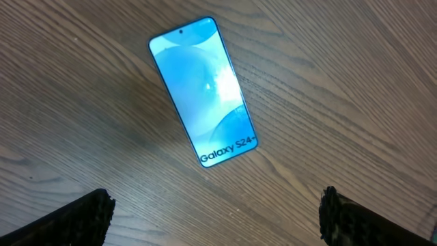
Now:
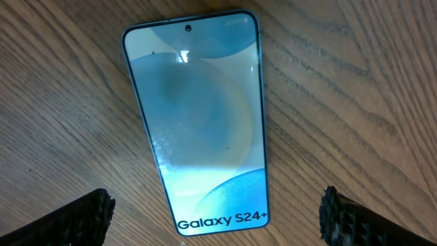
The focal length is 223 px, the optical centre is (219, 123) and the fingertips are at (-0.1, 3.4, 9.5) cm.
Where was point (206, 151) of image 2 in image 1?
[206, 100]
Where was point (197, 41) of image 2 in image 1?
[187, 37]
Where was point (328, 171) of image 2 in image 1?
[284, 100]
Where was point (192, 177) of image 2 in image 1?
[202, 120]
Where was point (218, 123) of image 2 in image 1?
[209, 80]
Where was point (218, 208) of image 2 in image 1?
[223, 140]
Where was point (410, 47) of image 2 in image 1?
[300, 16]
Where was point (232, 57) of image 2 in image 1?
[207, 41]
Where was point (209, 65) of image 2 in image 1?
[196, 48]
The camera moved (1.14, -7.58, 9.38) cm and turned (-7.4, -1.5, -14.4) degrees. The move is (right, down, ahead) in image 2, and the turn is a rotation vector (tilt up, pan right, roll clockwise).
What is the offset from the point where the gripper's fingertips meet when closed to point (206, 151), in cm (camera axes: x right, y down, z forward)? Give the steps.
In image 1: (206, 100)
Lens distortion: small
Corrected for the turn = (206, 100) rotated by (7.4, 1.5, 14.4) degrees = (221, 69)
Disparity in y = 69 - 151 = -82 px
Pixels from centre = 69 - 123 = -54 px
Depth = (focal length · move down - pixels from centre · move ahead) / disparity = (223 · (-7.58) - (-54) · 9.38) / (-82) = (-1690.34 - (-506.52)) / (-82) = -1183.82 / (-82) = 14.4 cm
Right of the camera = (x - centre x) · depth / focal length = (206 - 219) · 14.4 / 223 = -0.8 cm
Down from the camera = (y - centre y) · depth / focal length = (151 - 123) · 14.4 / 223 = 1.8 cm
From the fingertips = (right, down, depth) - fingertips = (-0.8, 1.8, 14.4) - (-0.1, 3.4, 9.5) = (-0.7, -1.6, 4.9) cm
Is that point where the fingertips would close? no
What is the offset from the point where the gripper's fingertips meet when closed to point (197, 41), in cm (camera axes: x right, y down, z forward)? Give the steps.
In image 1: (187, 37)
Lens distortion: small
Corrected for the turn = (187, 37) rotated by (7.4, 1.5, 14.4) degrees = (219, -2)
Disparity in y = -2 - 41 = -43 px
Pixels from centre = -2 - 123 = -125 px
Depth = (focal length · move down - pixels from centre · move ahead) / disparity = (223 · (-7.58) - (-125) · 9.38) / (-43) = (-1690.34 - (-1172.5)) / (-43) = -517.84 / (-43) = 12.0 cm
Right of the camera = (x - centre x) · depth / focal length = (197 - 219) · 12.0 / 223 = -1.2 cm
Down from the camera = (y - centre y) · depth / focal length = (41 - 123) · 12.0 / 223 = -4.4 cm
From the fingertips = (right, down, depth) - fingertips = (-1.2, -4.4, 12.0) - (-0.1, 3.4, 9.5) = (-1.1, -7.8, 2.5) cm
Is that point where the fingertips would close? no
